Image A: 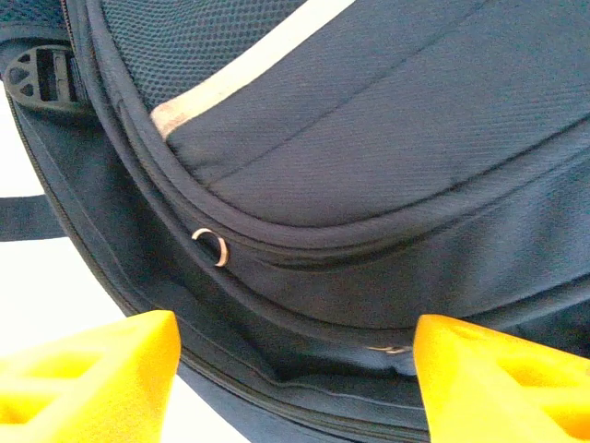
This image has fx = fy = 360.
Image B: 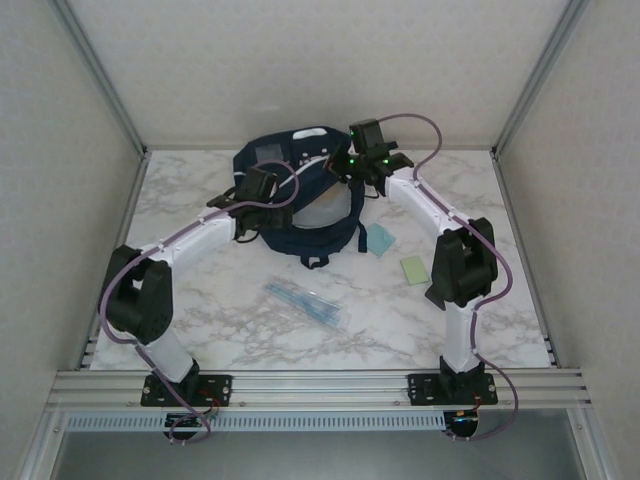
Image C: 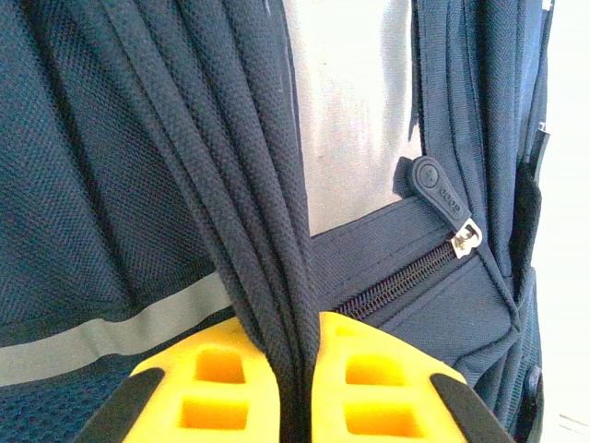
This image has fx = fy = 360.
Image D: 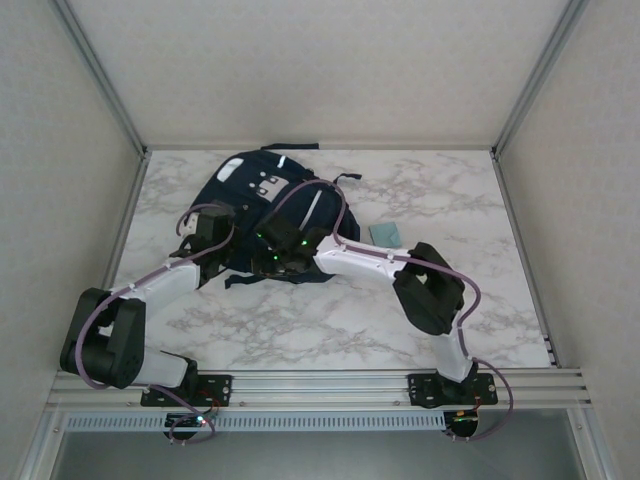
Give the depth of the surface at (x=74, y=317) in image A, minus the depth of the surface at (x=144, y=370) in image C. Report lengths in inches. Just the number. 4.9
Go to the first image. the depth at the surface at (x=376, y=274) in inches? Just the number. 4.3
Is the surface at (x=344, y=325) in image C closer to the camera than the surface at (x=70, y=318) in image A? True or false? true
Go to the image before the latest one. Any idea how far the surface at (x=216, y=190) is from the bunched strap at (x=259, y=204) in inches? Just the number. 0.4
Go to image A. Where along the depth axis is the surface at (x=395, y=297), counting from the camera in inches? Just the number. 4.3
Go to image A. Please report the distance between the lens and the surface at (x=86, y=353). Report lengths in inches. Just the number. 2.8
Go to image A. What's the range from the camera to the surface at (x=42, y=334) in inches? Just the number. 7.3
